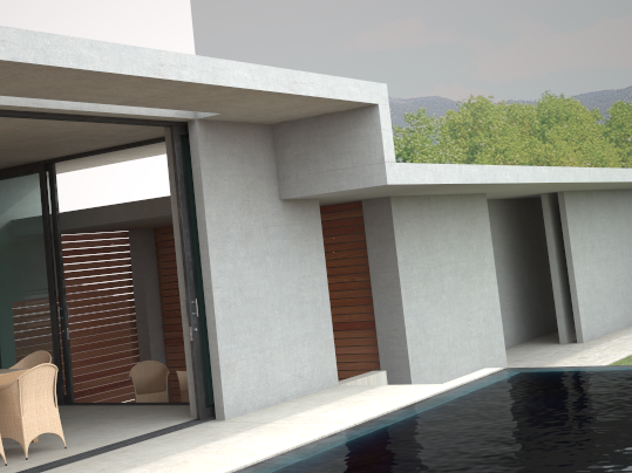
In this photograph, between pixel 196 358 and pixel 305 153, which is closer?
pixel 196 358

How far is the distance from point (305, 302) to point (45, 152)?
12.4ft

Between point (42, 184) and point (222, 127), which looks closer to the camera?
point (222, 127)

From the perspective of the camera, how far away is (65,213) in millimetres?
14502

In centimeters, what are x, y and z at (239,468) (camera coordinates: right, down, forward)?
(-63, 190, 871)

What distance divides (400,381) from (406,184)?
3.83 metres

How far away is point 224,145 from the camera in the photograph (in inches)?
460

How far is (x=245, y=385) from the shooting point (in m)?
11.6

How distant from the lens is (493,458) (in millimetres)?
8133

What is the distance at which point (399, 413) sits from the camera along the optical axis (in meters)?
10.6

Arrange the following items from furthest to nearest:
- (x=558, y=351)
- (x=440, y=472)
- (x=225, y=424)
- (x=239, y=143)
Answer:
(x=558, y=351) > (x=239, y=143) > (x=225, y=424) > (x=440, y=472)

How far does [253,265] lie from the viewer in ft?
39.2

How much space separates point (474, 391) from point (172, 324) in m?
7.26

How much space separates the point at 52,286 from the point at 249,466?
19.5ft

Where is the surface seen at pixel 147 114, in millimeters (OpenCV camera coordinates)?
(-1751, -1269, 10626)

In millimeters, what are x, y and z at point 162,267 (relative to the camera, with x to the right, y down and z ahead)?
(-2609, 521, 17612)

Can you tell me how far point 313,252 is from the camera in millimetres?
12991

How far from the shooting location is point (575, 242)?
68.4 ft

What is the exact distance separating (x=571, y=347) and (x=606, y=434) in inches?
465

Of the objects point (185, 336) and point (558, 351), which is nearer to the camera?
point (185, 336)

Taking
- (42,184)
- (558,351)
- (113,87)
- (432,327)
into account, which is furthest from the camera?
(558,351)

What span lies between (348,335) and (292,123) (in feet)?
14.3

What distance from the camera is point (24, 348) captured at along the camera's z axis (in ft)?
46.3
